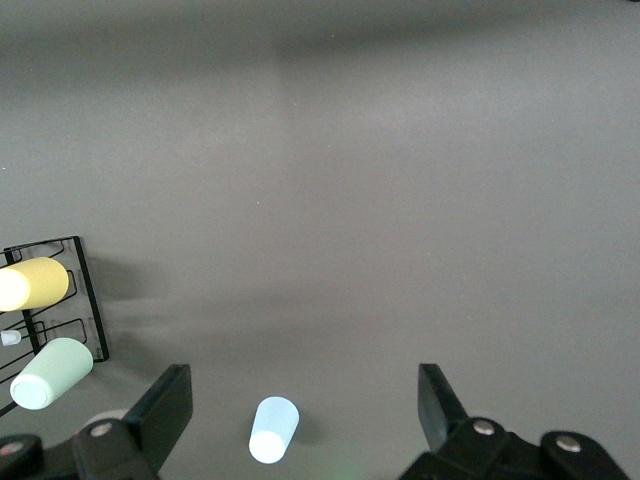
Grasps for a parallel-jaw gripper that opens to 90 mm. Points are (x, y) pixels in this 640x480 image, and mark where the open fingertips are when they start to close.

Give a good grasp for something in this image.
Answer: [[247, 425], [296, 442]]

